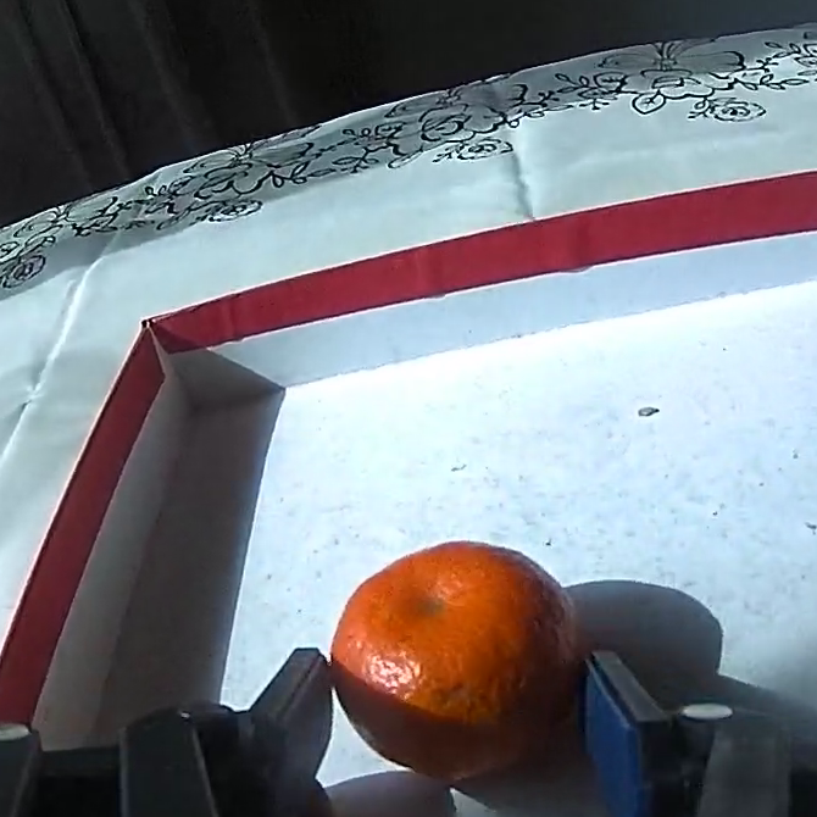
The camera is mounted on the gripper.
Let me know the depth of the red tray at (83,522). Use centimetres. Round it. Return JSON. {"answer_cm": 21}
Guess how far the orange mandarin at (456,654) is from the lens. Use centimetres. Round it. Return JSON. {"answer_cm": 14}
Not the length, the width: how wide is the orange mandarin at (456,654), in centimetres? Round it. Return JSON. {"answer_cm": 4}
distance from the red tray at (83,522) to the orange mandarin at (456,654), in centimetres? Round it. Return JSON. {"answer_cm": 12}
